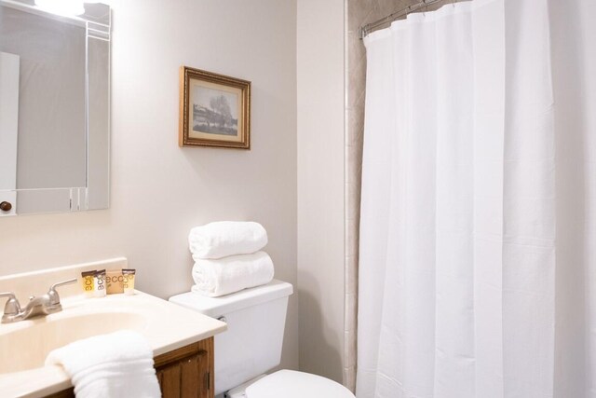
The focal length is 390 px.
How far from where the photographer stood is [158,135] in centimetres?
145

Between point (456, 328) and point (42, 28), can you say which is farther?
point (456, 328)

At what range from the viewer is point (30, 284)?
1163 millimetres

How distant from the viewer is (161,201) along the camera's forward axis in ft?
4.82

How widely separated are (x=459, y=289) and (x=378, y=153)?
0.65m

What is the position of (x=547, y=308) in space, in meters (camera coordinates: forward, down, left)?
(1.20, 0.34, -0.77)

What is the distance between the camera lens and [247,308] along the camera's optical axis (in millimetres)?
1472

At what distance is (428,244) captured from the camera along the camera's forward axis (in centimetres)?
153

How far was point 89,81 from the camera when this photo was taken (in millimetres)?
1272

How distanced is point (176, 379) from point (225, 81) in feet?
3.79

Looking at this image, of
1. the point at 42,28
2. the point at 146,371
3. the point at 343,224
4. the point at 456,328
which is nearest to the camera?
the point at 146,371

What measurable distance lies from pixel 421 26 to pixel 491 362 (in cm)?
127

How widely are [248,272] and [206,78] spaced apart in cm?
79

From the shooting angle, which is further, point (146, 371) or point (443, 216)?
point (443, 216)

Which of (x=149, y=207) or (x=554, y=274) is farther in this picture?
(x=149, y=207)

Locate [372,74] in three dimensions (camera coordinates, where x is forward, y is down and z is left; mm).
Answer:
(1750, -559, -331)

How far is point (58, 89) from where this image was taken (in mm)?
1217

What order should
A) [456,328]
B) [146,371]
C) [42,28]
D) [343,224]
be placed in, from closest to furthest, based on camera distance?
[146,371]
[42,28]
[456,328]
[343,224]

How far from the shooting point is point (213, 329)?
1.03 meters

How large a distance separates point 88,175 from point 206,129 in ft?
1.60

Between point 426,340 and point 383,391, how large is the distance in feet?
1.12

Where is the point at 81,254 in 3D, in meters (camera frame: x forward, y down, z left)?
(1.28, 0.18, 0.71)

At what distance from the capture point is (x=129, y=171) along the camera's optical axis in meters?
1.38
